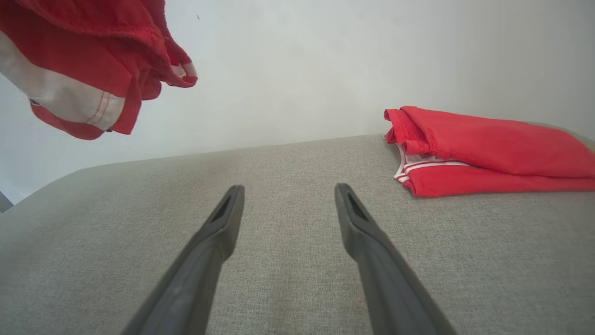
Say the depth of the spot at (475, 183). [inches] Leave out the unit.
8.7
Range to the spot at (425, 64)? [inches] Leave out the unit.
17.9
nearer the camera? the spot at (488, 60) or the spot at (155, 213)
spot at (155, 213)
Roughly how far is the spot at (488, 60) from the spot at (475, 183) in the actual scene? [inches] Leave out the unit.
14.4
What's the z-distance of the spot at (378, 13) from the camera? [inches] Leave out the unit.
16.5
